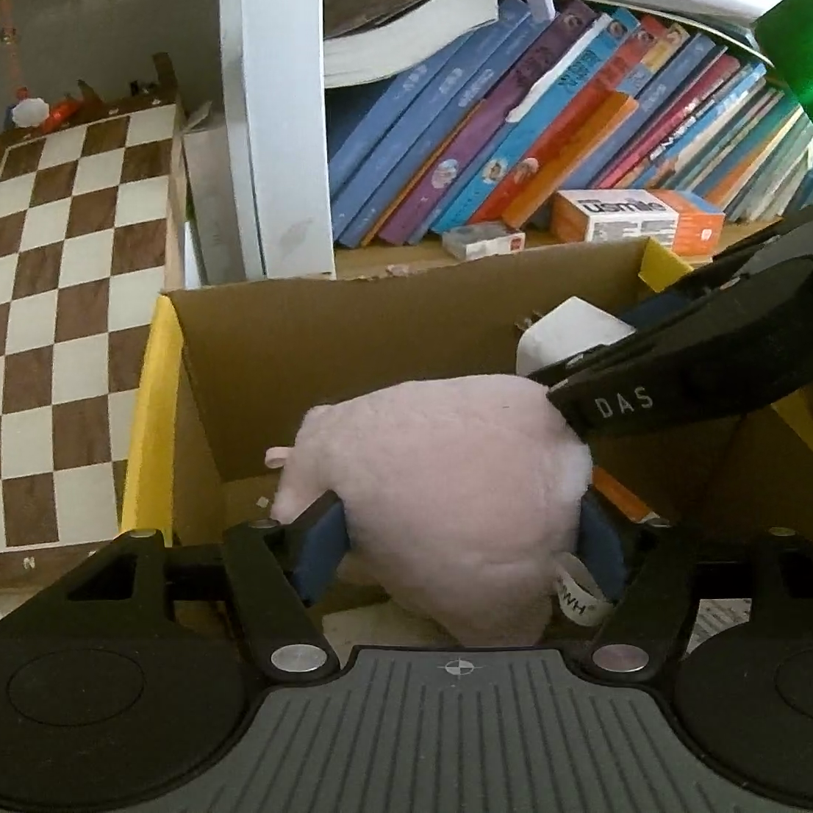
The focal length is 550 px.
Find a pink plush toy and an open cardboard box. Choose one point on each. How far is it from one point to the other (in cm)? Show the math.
Pink plush toy: pixel (453, 483), depth ≈ 13.1 cm
Open cardboard box: pixel (343, 336), depth ≈ 23.9 cm
Gap across the image ≈ 6.5 cm
Depth gap = 23.9 − 13.1 = 10.8 cm
Distance = √(gap across the image² + depth gap²) = √(6.5² + 10.8²) = 12.6 cm
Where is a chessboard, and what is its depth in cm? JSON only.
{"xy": [49, 314], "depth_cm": 21.3}
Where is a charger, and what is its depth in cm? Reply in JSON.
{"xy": [571, 328], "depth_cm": 22.8}
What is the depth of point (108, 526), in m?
0.185
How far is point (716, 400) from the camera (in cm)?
11.6
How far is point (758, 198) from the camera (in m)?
0.510
